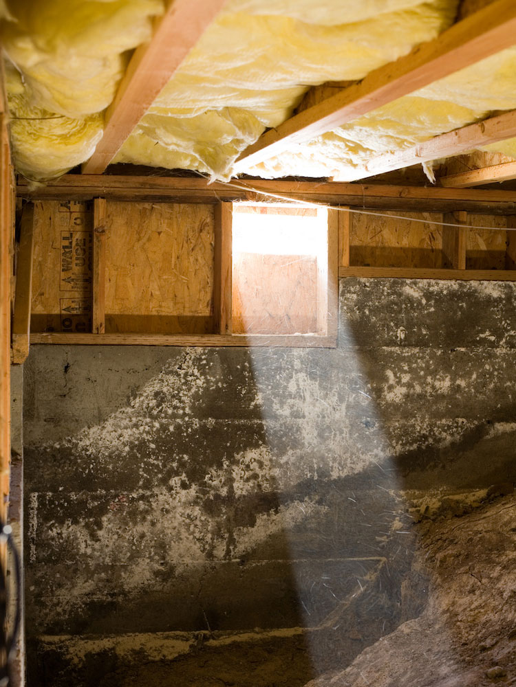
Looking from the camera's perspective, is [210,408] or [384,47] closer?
[384,47]

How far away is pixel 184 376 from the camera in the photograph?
10.4 feet

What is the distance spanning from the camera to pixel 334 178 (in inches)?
123

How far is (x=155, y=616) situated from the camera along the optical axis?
10.3ft

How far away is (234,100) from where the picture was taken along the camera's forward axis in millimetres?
1990

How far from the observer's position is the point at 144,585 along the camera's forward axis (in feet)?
10.3

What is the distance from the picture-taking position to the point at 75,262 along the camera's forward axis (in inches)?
126

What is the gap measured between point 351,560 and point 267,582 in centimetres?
49

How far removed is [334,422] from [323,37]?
2.26 meters

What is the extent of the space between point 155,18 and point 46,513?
2.53 metres

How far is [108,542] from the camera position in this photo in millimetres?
3100

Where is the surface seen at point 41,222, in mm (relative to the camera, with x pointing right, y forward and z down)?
(-1146, 3152, -643)

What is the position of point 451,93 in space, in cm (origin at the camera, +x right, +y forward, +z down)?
(61, 189, -80)

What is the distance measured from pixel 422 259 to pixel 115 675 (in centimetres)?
287

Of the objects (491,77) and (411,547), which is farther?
(411,547)

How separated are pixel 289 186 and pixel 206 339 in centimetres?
95

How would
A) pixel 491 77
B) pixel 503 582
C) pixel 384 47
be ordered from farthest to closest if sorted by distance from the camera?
pixel 503 582
pixel 491 77
pixel 384 47

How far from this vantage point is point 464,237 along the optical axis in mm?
3514

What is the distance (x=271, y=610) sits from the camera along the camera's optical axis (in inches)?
129

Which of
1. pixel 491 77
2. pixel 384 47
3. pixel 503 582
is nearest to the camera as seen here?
pixel 384 47

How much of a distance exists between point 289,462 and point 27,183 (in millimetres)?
1966

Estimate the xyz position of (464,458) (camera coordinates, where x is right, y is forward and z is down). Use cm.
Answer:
(122, 352, 68)
